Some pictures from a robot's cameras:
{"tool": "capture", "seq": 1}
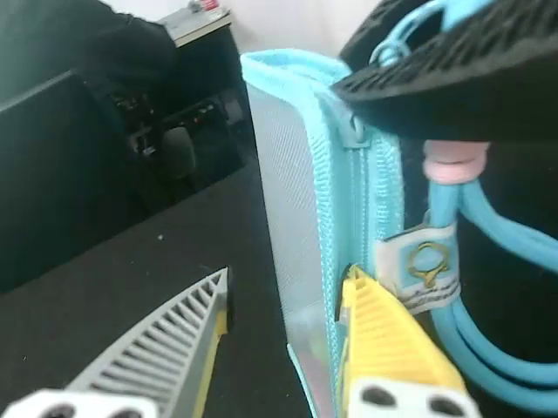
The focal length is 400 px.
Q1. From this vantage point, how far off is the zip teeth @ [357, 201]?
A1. 12.9 cm

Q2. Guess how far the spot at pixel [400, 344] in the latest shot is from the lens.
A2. 9.2 cm

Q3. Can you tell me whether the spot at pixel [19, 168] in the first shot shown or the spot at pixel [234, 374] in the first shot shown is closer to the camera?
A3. the spot at pixel [234, 374] in the first shot shown

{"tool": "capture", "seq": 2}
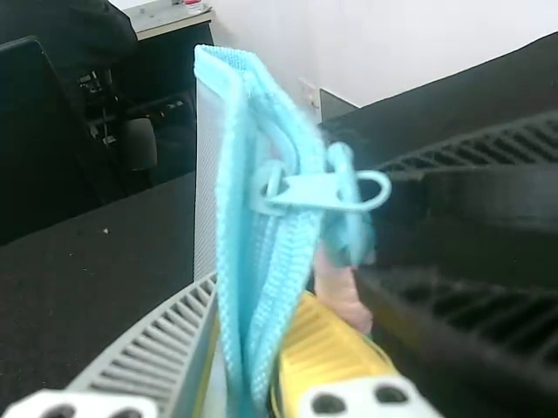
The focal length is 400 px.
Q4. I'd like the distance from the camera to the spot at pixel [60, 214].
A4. 68.4 cm

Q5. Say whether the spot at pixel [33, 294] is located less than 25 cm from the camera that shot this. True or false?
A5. false

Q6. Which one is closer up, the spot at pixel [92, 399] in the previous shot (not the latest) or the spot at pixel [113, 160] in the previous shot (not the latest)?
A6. the spot at pixel [92, 399] in the previous shot (not the latest)

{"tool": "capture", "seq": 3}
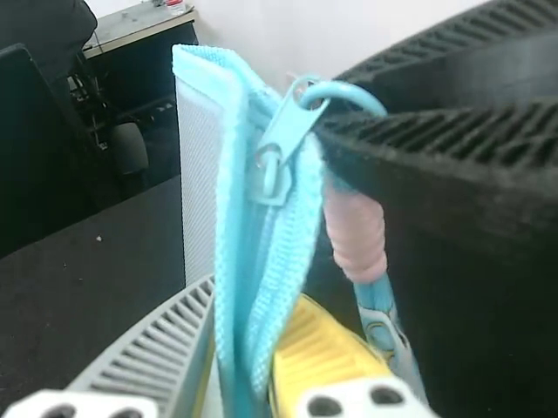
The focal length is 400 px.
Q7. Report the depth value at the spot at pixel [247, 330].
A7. 10.1 cm

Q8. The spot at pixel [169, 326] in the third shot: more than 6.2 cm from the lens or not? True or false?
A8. true

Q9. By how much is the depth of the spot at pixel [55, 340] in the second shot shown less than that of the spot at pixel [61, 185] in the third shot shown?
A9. 34.0 cm

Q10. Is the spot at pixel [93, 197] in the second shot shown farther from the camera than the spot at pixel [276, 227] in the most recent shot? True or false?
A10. true

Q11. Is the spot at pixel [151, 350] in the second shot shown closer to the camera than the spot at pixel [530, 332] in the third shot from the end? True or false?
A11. true

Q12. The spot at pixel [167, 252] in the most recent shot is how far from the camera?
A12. 41.2 cm

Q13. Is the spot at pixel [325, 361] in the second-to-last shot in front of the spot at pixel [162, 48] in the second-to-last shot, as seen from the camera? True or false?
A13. true

